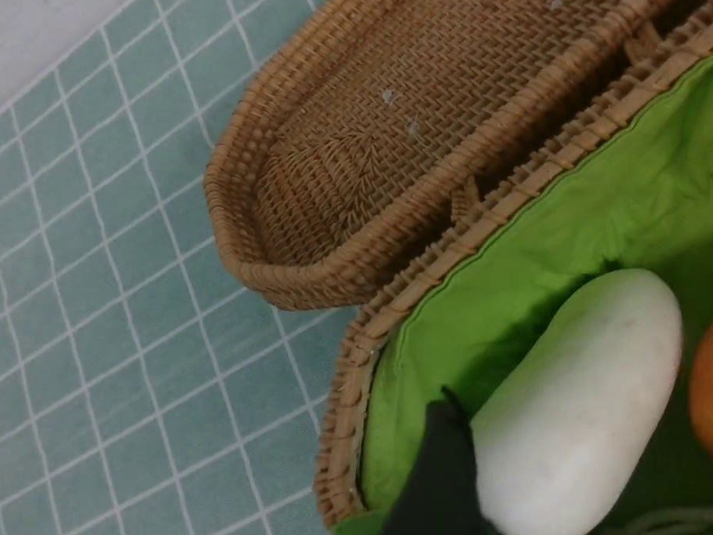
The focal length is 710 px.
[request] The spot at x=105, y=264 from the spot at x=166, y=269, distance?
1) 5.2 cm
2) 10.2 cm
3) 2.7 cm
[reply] 1
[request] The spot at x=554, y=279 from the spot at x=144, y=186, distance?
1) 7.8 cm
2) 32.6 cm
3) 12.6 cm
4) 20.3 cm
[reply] 2
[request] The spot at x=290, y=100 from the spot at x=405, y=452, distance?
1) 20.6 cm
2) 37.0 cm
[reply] 1
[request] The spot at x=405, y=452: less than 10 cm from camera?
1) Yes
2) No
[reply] 2
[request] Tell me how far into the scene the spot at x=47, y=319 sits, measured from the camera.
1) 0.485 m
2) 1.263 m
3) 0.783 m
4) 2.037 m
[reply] 1
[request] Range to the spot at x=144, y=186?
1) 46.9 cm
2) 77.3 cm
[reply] 1
